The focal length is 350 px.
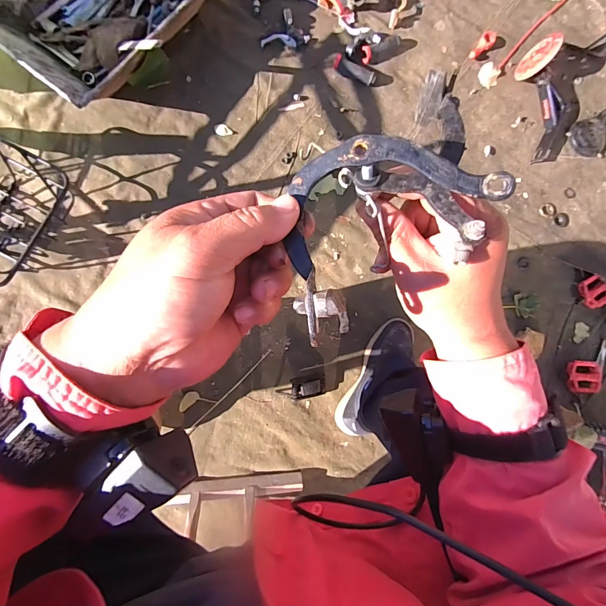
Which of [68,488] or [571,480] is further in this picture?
[571,480]

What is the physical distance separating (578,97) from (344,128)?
64.3 centimetres

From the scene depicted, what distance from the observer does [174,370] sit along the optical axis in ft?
0.61

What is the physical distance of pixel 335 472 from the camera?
2.505 ft

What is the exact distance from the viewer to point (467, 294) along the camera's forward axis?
21.5 centimetres

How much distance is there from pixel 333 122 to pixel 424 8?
38.3 cm

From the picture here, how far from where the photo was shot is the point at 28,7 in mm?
711

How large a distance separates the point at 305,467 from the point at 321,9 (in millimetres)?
1054

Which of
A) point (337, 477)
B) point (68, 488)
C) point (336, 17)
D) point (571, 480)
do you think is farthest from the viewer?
point (336, 17)

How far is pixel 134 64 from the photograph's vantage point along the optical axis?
728 mm

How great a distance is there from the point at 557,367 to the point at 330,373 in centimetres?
56.0

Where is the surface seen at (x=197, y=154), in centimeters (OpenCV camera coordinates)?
(-23.9, -33.5, 79.4)

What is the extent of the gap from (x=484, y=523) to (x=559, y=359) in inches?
31.19

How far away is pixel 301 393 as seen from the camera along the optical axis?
73.0cm

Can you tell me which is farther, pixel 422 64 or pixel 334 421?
pixel 422 64

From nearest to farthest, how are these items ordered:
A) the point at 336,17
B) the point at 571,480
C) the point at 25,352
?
1. the point at 25,352
2. the point at 571,480
3. the point at 336,17

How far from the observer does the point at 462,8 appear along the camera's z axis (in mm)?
894

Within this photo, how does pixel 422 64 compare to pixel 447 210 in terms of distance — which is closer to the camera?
pixel 447 210

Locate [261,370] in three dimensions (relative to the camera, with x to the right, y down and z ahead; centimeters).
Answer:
(-9.1, 14.8, 77.2)

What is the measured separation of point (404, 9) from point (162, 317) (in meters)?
1.05

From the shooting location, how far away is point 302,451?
76.0 cm

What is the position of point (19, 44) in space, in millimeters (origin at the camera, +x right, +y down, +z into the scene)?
(-542, -493, 674)

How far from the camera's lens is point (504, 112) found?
88.4 cm
